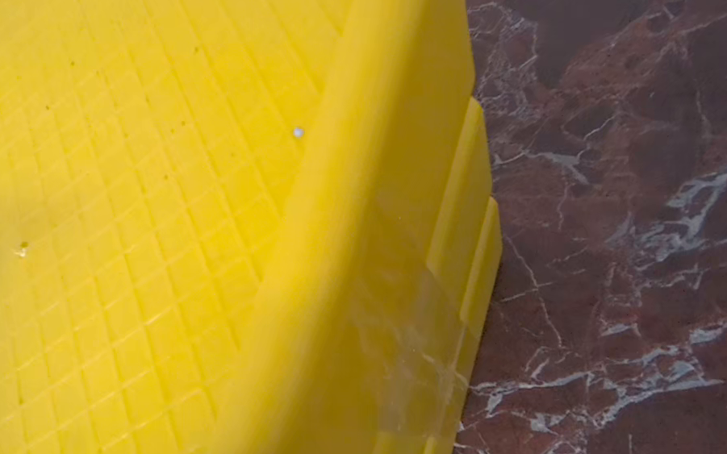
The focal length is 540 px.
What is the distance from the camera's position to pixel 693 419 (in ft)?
0.919

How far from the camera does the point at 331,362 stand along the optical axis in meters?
0.111

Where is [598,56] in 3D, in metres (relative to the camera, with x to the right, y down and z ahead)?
(0.133, -0.091, 0.361)

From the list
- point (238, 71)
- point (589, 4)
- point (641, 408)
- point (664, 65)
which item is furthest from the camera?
point (589, 4)

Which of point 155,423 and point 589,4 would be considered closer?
point 155,423

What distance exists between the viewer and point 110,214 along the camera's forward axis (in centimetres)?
13.3

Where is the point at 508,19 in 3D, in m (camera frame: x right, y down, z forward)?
(0.089, -0.124, 0.389)

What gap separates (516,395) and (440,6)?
21.7 cm

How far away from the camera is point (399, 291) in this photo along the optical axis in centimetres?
14.9

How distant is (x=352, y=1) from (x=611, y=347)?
23.5 centimetres

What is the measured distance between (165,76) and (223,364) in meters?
0.078

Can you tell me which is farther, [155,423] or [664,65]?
[664,65]

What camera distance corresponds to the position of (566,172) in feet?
1.116

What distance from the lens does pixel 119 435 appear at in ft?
0.357

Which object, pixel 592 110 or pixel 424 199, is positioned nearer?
pixel 424 199

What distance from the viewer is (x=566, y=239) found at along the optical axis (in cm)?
32.6

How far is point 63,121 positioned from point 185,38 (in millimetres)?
44

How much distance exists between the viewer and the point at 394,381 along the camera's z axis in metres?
0.161

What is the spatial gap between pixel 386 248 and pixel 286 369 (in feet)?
0.137

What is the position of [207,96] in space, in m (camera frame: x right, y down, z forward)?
(-0.040, -0.031, 0.136)

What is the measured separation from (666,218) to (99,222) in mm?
287

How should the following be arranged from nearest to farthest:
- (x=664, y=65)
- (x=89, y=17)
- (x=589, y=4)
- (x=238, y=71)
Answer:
(x=238, y=71), (x=89, y=17), (x=664, y=65), (x=589, y=4)

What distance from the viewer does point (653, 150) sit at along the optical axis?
0.332 metres
